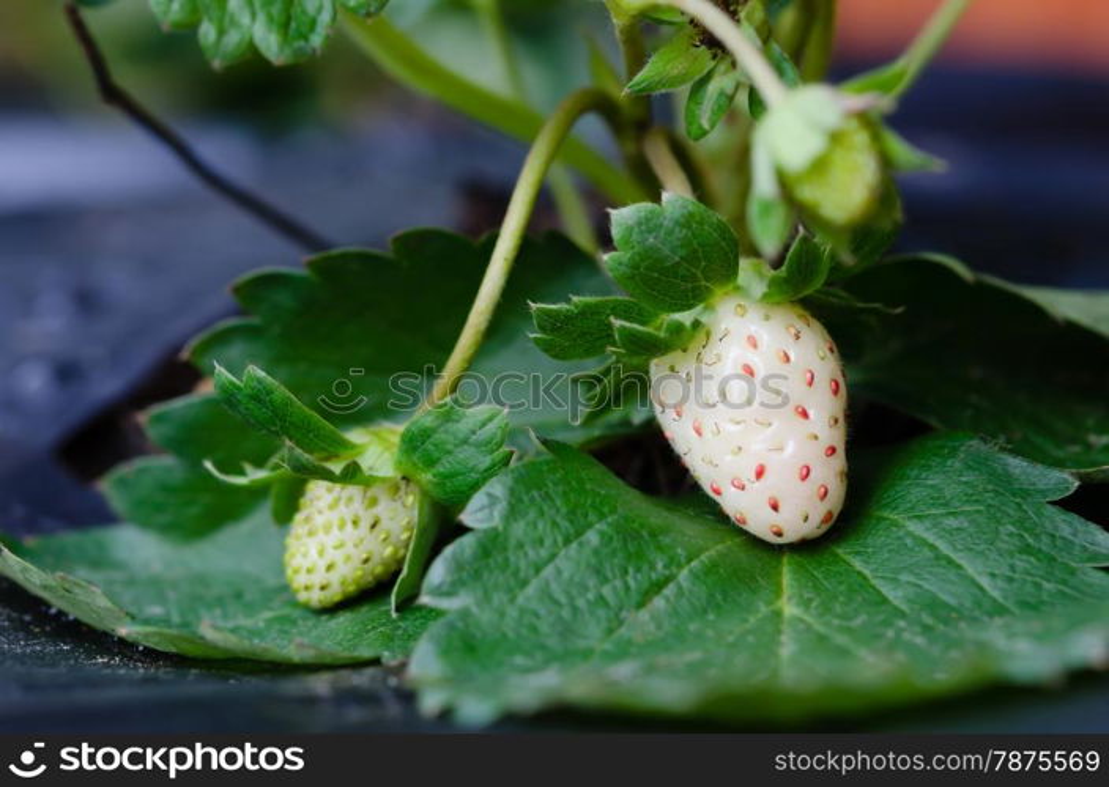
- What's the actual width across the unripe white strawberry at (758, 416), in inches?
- About 0.9 inches.
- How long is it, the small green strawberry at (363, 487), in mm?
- Roughly 34 millimetres at its longest.
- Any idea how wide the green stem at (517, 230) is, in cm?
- Probably around 0.3 centimetres.
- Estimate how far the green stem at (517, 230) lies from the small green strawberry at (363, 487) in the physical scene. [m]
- ~0.038 metres
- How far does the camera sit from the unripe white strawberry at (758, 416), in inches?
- I'd say 9.3 inches.
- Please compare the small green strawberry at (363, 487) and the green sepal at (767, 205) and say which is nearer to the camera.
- The green sepal is closer.
